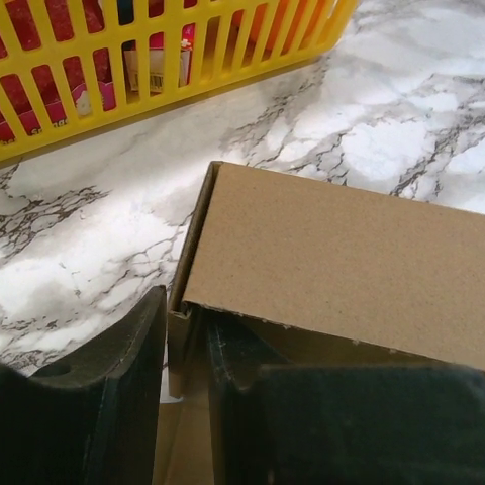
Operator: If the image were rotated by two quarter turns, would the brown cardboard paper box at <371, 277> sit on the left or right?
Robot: Left
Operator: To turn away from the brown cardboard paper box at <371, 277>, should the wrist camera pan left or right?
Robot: Left
